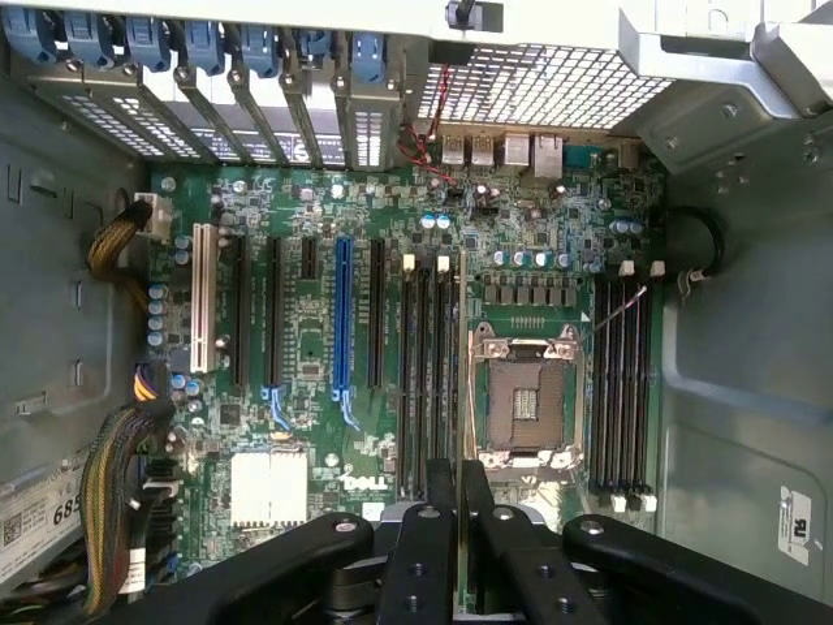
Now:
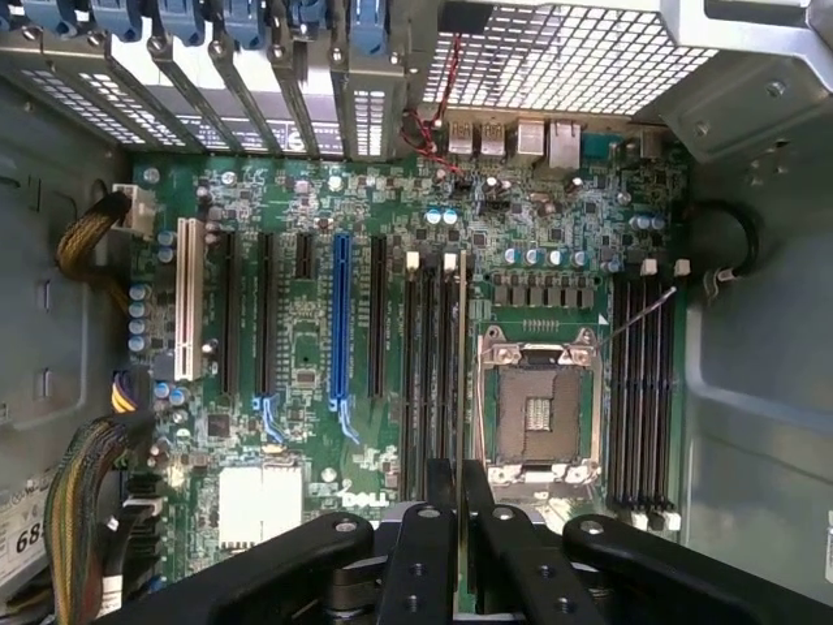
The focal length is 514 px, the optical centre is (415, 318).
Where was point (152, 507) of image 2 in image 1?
[170, 489]
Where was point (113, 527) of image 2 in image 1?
[135, 507]
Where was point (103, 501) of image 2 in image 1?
[128, 482]
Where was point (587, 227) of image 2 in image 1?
[570, 231]
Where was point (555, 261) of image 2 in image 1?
[540, 262]
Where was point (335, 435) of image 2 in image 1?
[337, 423]
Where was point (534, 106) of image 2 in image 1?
[520, 120]
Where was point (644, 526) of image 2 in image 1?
[623, 508]
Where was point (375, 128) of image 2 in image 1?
[374, 141]
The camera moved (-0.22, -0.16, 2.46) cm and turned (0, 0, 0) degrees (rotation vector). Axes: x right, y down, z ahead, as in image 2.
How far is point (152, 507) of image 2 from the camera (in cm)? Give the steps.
Same point in image 1: (170, 489)
Lens distortion: small
With the camera's turn undone = (170, 489) rotated by (0, 0, 0) degrees = (170, 489)
Shift in x = 170 - 152 = 18 px
Pixels from centre = 170 - 415 = -245 px
Depth = (focal length * move right - pixels from centre * move ahead) / shift = (514 * (-0.22) - (-245) * 2.46) / 18 = (-113.08 - (-602.7)) / 18 = 489.62 / 18 = 27.2 cm
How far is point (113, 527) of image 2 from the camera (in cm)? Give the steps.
Same point in image 1: (135, 507)
Lens distortion: small
With the camera's turn undone = (135, 507) rotated by (0, 0, 0) degrees = (135, 507)
Shift in x = 135 - 113 = 22 px
Pixels from centre = 135 - 415 = -280 px
Depth = (focal length * move right - pixels from centre * move ahead) / shift = (514 * (-0.22) - (-280) * 2.46) / 22 = (-113.08 - (-688.8)) / 22 = 575.72 / 22 = 26.2 cm
